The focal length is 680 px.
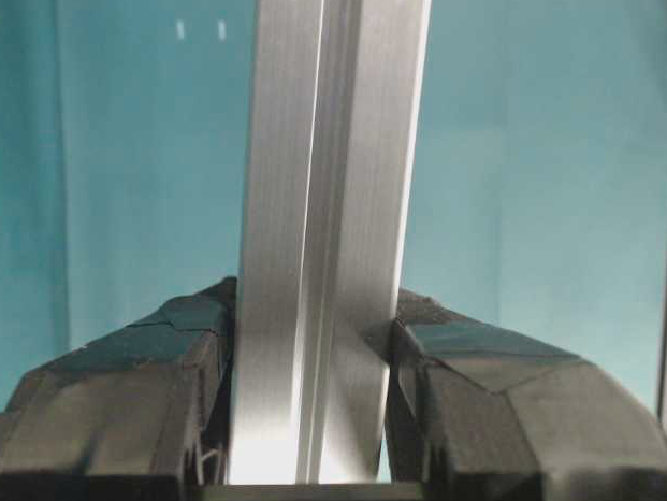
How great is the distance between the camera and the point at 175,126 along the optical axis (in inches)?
19.85

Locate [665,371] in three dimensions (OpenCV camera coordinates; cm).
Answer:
(25.8, 9.4, 53.6)

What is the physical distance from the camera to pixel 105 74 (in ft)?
1.615

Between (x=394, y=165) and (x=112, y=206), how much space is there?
0.431m

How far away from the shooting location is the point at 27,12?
0.475 m

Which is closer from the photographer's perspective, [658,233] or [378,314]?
[378,314]

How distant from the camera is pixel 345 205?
11.7 centimetres

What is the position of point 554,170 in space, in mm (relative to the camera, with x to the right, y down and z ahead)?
(167, -60, 519)

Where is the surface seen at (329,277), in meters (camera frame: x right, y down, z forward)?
(-0.001, 0.005, 0.120)

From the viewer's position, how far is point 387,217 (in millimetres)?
118

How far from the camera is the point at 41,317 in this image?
50.7 centimetres

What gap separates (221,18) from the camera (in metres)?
0.490

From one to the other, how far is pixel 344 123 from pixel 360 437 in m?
0.057

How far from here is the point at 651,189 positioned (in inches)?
20.53

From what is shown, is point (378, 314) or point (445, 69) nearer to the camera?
point (378, 314)

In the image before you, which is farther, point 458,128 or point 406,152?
point 458,128

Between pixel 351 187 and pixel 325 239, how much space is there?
11 mm

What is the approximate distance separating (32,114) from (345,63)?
0.436 m

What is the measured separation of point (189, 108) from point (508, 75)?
0.239 metres

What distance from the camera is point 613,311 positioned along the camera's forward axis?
530 millimetres

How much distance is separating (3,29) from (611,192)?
460 mm
